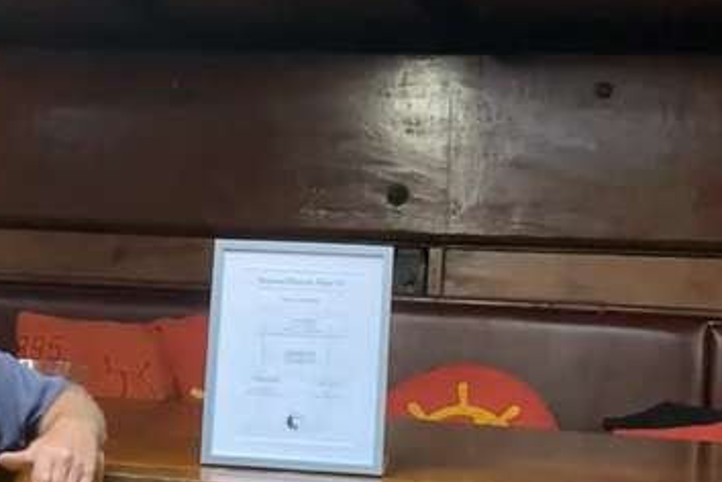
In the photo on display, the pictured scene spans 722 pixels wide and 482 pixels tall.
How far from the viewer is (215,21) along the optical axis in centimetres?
407

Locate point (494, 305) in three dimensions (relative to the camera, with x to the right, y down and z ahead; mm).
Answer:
(371, 181, 3950)

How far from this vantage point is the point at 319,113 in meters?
4.11

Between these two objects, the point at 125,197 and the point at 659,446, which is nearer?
the point at 659,446

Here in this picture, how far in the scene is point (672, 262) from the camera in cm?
403

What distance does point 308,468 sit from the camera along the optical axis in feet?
7.22

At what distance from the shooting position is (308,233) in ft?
13.6

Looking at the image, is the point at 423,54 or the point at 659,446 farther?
the point at 423,54

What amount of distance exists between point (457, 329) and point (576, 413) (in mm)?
386

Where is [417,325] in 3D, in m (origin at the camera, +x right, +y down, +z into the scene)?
(0.15, 0.23, 3.87)

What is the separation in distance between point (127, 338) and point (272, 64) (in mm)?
938

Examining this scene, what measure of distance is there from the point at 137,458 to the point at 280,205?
1.96 metres

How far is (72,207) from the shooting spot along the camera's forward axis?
4211 mm

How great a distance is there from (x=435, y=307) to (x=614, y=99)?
0.78 m

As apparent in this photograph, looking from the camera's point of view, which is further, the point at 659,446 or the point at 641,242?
the point at 641,242

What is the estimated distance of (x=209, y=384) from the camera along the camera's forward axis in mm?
2246

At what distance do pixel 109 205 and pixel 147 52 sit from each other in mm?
481

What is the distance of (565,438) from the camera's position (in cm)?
259

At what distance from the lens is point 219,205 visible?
4.14 metres

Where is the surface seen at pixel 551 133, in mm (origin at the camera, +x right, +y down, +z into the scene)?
(538, -304, 4037)

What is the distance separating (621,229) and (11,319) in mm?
1780
